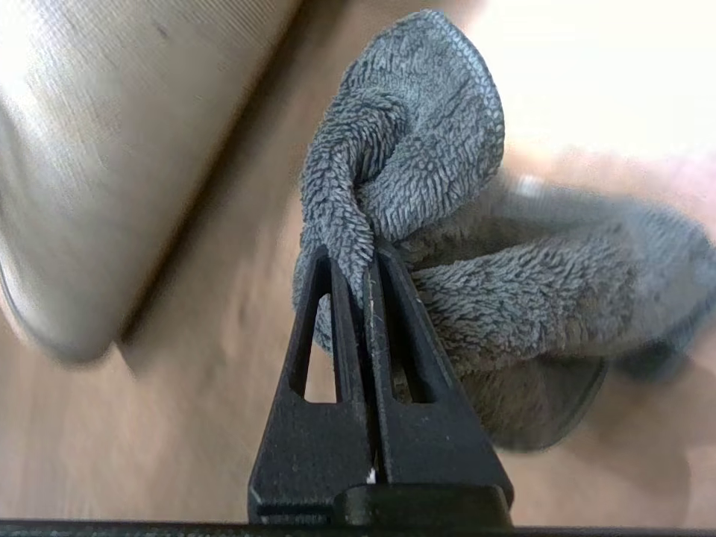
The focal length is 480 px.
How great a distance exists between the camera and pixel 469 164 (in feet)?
0.382

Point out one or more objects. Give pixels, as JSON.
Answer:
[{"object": "small fluffy dark grey-teal cloth", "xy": [425, 224]}]

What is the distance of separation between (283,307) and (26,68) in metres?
0.219

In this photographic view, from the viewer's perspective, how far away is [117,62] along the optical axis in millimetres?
242

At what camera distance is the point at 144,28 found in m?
0.232

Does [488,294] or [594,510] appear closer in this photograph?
[488,294]

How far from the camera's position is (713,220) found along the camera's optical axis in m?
0.214

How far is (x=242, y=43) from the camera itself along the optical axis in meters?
0.261

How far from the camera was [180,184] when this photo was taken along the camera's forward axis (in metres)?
0.321

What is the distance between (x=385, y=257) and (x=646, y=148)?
0.575ft

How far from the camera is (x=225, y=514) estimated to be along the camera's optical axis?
0.435 meters

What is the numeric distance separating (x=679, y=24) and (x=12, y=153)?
0.366 m

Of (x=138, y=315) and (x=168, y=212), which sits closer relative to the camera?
(x=168, y=212)

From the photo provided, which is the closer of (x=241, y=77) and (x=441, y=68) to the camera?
(x=441, y=68)

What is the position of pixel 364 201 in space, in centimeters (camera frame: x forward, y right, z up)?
(11.9, 0.1, 1.7)

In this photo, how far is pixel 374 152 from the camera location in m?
0.121

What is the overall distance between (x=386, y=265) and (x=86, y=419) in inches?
25.05

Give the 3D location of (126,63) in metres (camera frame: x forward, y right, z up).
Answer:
(0.244, -0.123, 0.109)
